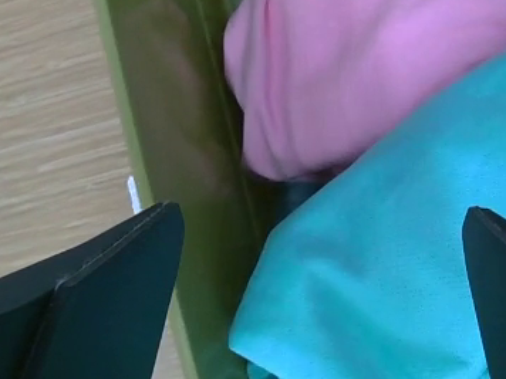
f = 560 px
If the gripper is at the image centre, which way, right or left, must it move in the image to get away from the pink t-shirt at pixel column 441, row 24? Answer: Left
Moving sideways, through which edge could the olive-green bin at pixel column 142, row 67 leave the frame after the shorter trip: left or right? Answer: Left
